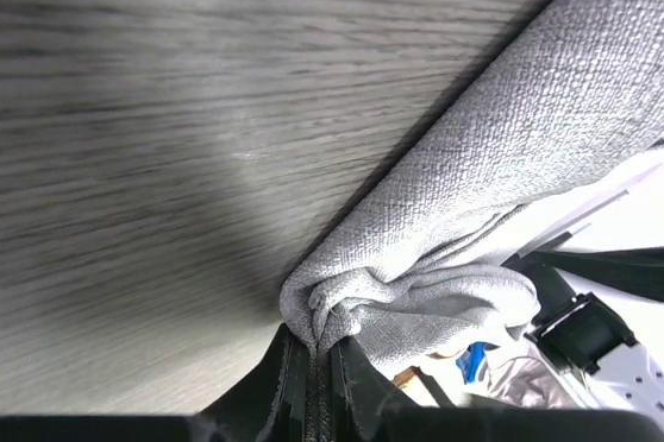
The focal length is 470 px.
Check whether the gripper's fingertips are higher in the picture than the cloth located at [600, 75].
No
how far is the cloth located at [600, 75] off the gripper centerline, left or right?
Right: 2.1 inches
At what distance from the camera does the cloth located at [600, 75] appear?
Approximately 3.2 inches
